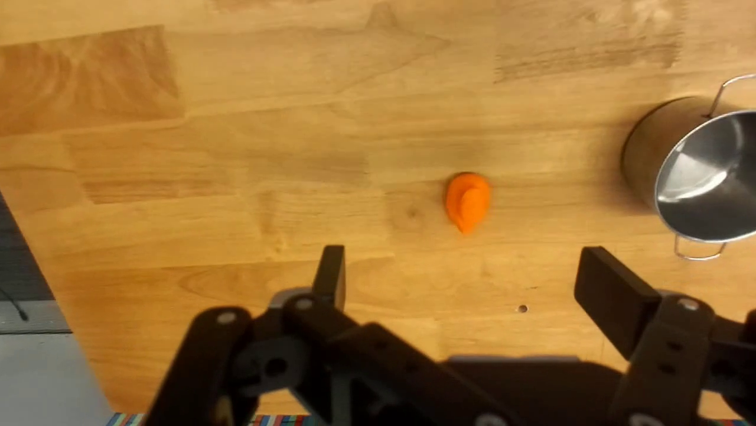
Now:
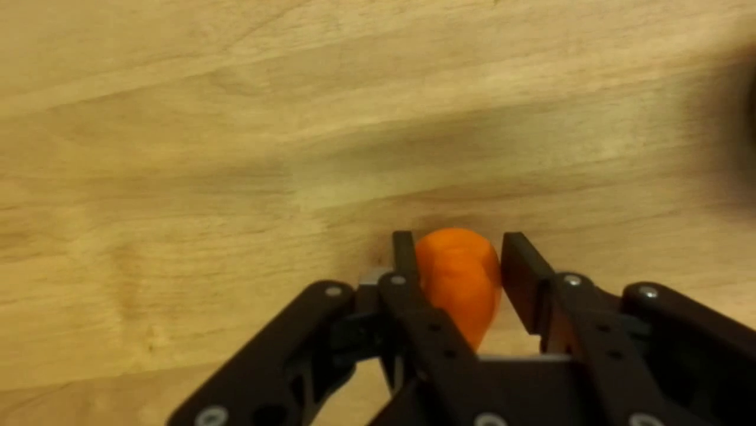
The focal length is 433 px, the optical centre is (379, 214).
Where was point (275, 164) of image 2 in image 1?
[360, 157]
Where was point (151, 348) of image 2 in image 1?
[277, 249]
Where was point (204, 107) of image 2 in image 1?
[322, 122]
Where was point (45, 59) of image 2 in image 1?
[231, 86]
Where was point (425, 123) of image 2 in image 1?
[447, 143]
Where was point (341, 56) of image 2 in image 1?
[404, 103]
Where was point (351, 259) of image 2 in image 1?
[397, 212]
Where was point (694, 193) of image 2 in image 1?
[588, 194]
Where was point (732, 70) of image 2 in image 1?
[616, 133]
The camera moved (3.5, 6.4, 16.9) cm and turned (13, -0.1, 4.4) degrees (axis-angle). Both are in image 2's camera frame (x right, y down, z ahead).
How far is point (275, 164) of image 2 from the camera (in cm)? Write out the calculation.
In image 1: (360, 157)
Lens distortion: small
Without the rotation = (360, 157) rotated by (-13, 0.1, -4.4) degrees = (360, 257)
Disparity in y = 257 - 164 = 93 px
Pixels from centre = 257 - 214 = 43 px
Depth = (focal length · move down - pixels from centre · move ahead) / disparity = (433 · 6.4 - 43 · 16.9) / 93 = (2771.2 - 726.7) / 93 = 2044.5 / 93 = 22.0 cm
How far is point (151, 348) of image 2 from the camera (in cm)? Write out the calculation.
In image 1: (277, 249)
Lens distortion: small
Without the rotation = (277, 249) rotated by (-13, 0.1, -4.4) degrees = (280, 360)
Disparity in x = 280 - 151 = 129 px
Pixels from centre = 280 - 379 = -99 px
Depth = (focal length · move right - pixels from centre · move ahead) / disparity = (433 · 3.5 - (-99) · 16.9) / 129 = (1515.5 - (-1673.1)) / 129 = 3188.6 / 129 = 24.7 cm
